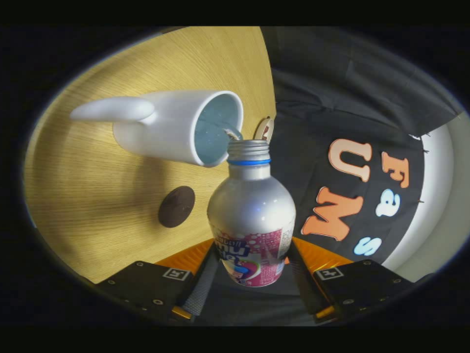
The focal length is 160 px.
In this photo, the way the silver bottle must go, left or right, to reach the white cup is left.
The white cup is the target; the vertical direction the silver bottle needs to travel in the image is up.
